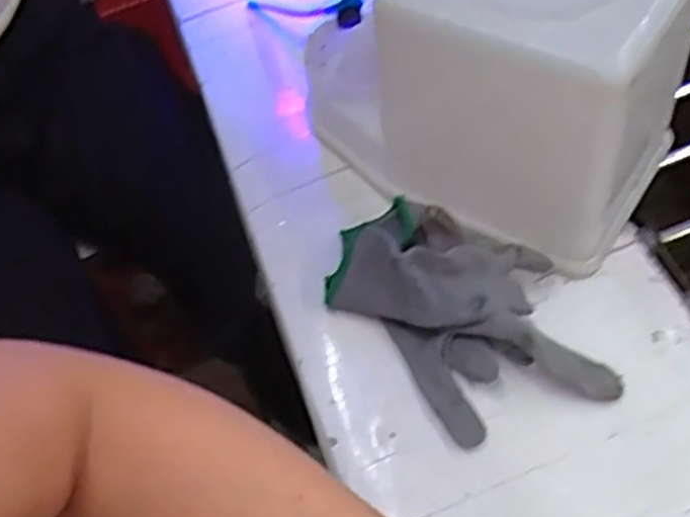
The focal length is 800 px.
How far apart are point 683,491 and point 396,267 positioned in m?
0.197

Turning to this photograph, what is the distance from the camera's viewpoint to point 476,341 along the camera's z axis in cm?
47.6

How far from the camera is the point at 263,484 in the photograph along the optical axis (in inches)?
12.09

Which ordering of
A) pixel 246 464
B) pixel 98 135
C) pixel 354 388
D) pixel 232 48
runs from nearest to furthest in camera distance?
pixel 246 464
pixel 354 388
pixel 232 48
pixel 98 135

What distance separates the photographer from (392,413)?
0.467 metres

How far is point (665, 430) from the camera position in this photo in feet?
1.467

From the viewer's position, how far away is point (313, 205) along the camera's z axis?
57.6 centimetres

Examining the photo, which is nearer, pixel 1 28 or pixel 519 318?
pixel 519 318

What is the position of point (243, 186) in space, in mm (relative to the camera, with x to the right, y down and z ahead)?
(-75, -53, 591)

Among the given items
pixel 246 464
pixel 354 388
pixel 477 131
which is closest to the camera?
pixel 246 464

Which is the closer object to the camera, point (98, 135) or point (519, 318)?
point (519, 318)

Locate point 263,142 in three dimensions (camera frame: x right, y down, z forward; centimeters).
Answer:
(-6.3, -9.1, 62.3)

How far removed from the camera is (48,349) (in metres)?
0.317

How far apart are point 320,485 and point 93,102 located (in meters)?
0.595

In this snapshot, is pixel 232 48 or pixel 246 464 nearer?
pixel 246 464

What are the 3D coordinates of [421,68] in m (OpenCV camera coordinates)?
(0.046, -0.116, 0.488)

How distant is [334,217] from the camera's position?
0.565 meters

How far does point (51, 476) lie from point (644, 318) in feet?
1.169

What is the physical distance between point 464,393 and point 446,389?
0.035 feet

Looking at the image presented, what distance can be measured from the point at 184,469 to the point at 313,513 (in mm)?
51

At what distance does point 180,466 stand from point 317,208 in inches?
11.57

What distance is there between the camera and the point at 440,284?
1.559 ft

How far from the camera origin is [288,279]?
1.759 ft
